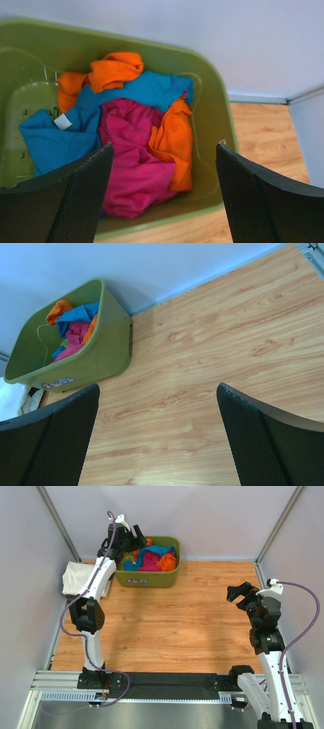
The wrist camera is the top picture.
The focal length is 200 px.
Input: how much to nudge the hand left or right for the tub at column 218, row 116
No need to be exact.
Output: My estimate is 4 in to the right.
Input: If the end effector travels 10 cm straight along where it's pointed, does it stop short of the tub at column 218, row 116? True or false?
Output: true
